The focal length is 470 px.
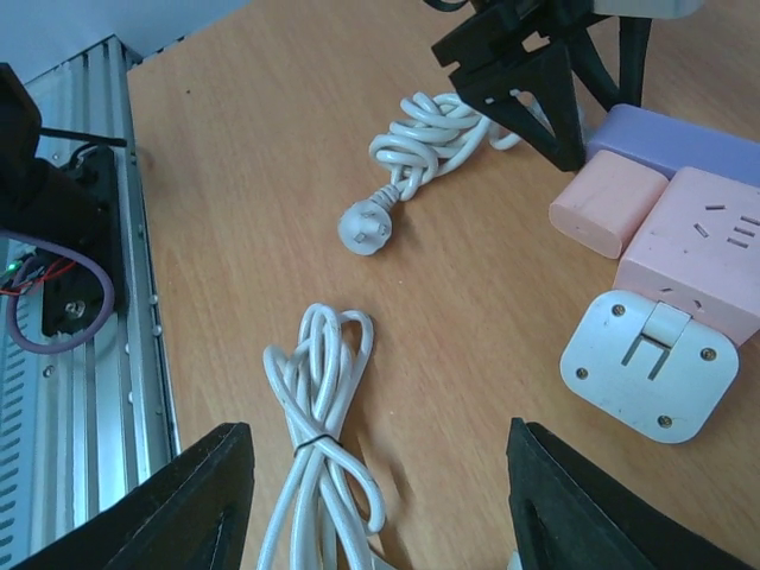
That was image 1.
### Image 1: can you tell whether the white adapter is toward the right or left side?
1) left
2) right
2)

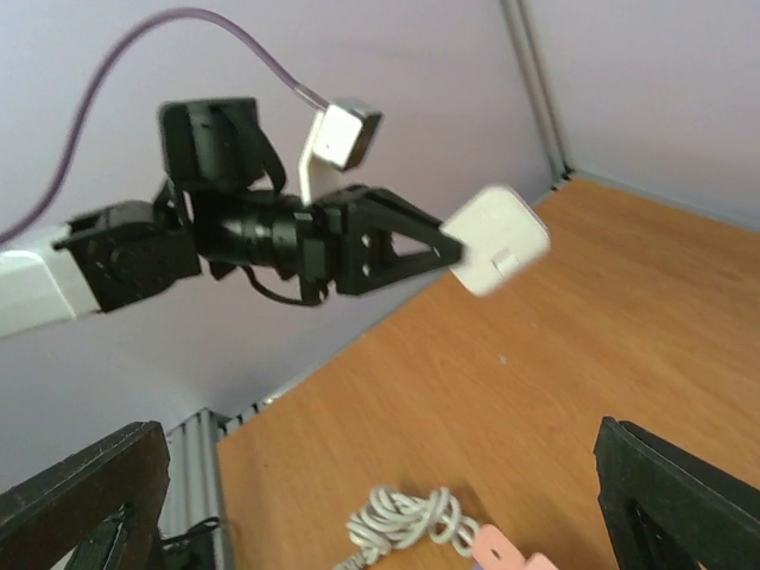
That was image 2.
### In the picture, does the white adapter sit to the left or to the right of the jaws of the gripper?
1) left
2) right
2)

